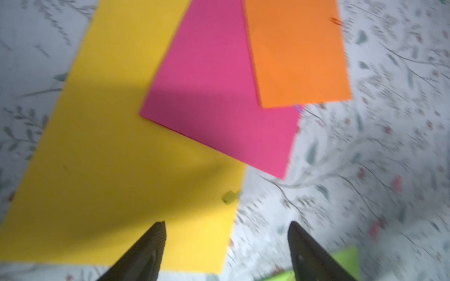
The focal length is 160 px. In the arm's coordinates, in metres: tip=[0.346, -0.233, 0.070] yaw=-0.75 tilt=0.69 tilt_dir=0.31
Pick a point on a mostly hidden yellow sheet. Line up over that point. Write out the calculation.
Mostly hidden yellow sheet: at (109, 157)
Where the gripper would land: (205, 208)
Gap right in the picture ≈ -0.073 m
Gap up in the picture ≈ 0.040 m
Picture right, in the arm's axes = (cos(yaw), sin(yaw)) = (cos(-0.75), sin(-0.75)) = (0.732, -0.682)
Picture up, in the arm's axes = (-sin(yaw), cos(yaw)) = (0.682, 0.732)
Move = gap right × picture right + gap up × picture up = -0.073 × (0.732, -0.682) + 0.040 × (0.682, 0.732) = (-0.026, 0.079) m
Goal = tip + move = (0.346, -0.233) + (-0.026, 0.079) = (0.320, -0.154) m
Length of the move = √((-0.026)² + 0.079²) = 0.083 m
Lined up before moving (within 0.02 m)? 0.083 ≥ 0.02, so no
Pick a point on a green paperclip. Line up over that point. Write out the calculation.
Green paperclip: at (229, 197)
Where the gripper would land: (205, 208)
Gap right in the picture ≈ 0.022 m
Gap up in the picture ≈ 0.007 m
Picture right, in the arm's axes = (cos(yaw), sin(yaw)) = (cos(-0.75), sin(-0.75)) = (0.732, -0.682)
Picture up, in the arm's axes = (-sin(yaw), cos(yaw)) = (0.682, 0.732)
Move = gap right × picture right + gap up × picture up = 0.022 × (0.732, -0.682) + 0.007 × (0.682, 0.732) = (0.021, -0.010) m
Goal = tip + move = (0.346, -0.233) + (0.021, -0.010) = (0.367, -0.243) m
Length of the move = √(0.021² + (-0.010)²) = 0.023 m
Lined up before moving (within 0.02 m)? 0.023 ≥ 0.02, so no
